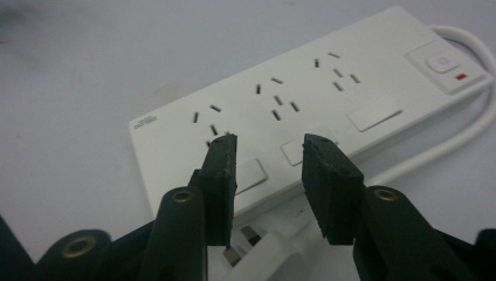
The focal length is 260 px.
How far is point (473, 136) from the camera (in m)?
0.15
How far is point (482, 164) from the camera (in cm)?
15.2
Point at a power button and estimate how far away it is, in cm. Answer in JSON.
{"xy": [441, 62], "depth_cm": 15.7}
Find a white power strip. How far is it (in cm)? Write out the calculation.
Location: (369, 81)
Edge pixels: (146, 187), (457, 51)
Span in pixels = √((457 − 146)² + (187 − 51)²) = 339 px
Real span ≈ 20.9 cm
Distance from the camera = focal length × real span ÷ span in pixels = 260 × 20.9 ÷ 339 = 16.0 cm
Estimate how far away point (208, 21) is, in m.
0.24
